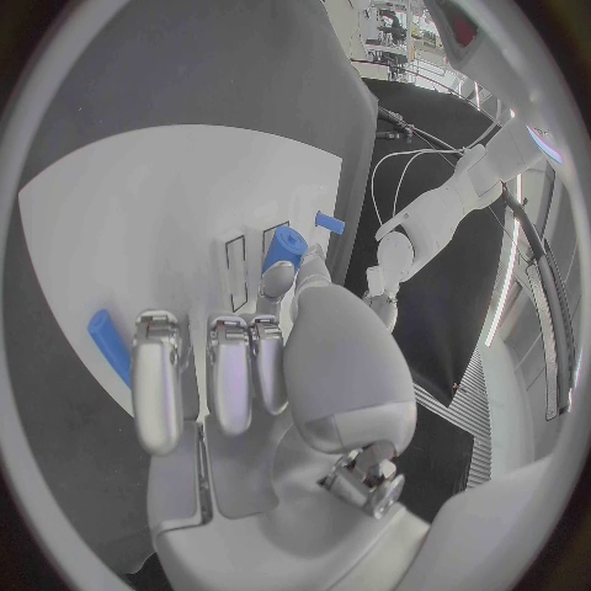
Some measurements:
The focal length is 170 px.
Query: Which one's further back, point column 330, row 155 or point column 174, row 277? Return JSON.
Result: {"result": "point column 330, row 155"}
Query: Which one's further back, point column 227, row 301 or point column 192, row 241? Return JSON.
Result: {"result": "point column 227, row 301"}
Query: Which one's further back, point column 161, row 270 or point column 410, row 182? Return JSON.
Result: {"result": "point column 410, row 182"}
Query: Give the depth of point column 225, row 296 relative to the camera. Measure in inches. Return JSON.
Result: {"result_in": 5.8}
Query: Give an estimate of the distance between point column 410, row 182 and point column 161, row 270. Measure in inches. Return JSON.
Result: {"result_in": 38.2}
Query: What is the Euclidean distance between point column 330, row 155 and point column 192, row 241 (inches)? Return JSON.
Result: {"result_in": 9.8}
